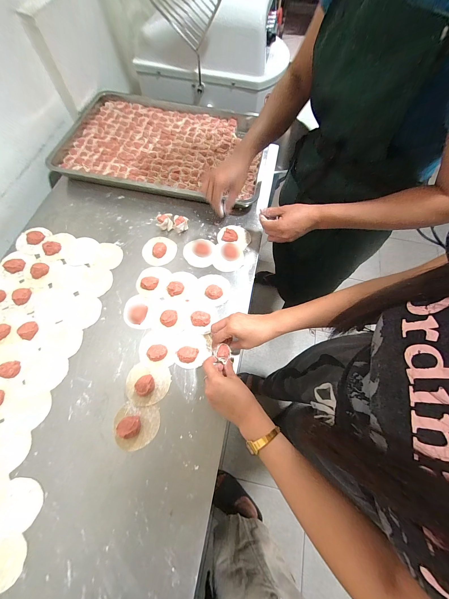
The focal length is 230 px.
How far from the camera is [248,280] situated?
1.767ft

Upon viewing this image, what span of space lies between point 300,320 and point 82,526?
0.473 metres

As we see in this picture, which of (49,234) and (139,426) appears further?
(49,234)

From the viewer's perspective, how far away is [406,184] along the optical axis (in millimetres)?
462

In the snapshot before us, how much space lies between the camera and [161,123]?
712mm

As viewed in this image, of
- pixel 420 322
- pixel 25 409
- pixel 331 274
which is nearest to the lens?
pixel 420 322

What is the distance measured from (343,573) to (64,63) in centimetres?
112.9

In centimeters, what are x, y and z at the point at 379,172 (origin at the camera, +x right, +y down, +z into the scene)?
(29.8, -24.4, 43.4)

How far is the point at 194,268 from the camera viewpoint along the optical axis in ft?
1.786

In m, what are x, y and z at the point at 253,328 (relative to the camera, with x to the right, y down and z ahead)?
(0.051, 0.051, 0.400)

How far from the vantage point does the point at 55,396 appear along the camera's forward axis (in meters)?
0.428

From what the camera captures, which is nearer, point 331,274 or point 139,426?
point 139,426

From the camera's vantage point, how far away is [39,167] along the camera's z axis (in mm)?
631

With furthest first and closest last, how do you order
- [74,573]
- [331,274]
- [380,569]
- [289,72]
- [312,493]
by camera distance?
[331,274] → [289,72] → [74,573] → [312,493] → [380,569]

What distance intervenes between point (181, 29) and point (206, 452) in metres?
1.093

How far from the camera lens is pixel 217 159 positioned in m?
0.656

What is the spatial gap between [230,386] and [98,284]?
37.7 cm

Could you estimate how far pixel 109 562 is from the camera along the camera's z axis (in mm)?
336

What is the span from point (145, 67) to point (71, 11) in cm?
21.2

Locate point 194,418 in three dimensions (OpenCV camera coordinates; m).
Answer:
(-0.055, 0.221, 0.419)

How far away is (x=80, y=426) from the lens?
40.7 cm

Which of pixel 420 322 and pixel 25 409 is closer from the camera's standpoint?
pixel 420 322

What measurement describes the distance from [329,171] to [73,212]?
2.093 ft
